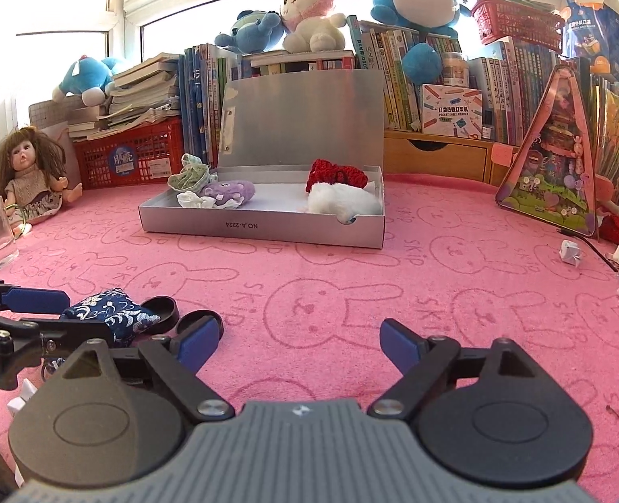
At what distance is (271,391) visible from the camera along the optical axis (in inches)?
5.96

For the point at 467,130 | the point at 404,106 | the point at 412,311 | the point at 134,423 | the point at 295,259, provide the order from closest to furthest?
1. the point at 134,423
2. the point at 412,311
3. the point at 295,259
4. the point at 467,130
5. the point at 404,106

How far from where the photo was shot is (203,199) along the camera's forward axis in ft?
1.194

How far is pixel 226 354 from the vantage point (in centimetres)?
17.6

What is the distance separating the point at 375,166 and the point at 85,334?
472 mm

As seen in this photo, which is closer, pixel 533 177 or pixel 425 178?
pixel 533 177

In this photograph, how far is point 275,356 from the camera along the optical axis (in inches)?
6.91

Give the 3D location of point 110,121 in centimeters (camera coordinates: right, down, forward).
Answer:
(-47.0, -30.8, 54.6)

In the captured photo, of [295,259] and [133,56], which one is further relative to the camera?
[133,56]

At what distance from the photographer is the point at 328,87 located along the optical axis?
48.7 cm

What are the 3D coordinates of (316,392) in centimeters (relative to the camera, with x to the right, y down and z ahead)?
(0.4, 7.7, 15.1)

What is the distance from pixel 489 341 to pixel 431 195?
1.060 ft

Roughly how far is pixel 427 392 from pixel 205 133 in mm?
622

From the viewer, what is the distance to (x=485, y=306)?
205 millimetres

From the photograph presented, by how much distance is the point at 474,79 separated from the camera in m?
0.436

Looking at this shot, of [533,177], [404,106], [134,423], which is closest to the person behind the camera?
[134,423]

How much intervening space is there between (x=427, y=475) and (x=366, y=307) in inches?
7.10

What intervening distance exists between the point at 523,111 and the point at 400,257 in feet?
1.536

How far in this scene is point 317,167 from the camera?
0.422 meters

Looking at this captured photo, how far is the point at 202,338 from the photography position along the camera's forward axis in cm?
11.0

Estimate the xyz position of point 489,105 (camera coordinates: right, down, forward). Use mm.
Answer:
(341, -274, 441)

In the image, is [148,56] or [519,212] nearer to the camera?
[519,212]

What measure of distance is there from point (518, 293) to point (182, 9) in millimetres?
1024
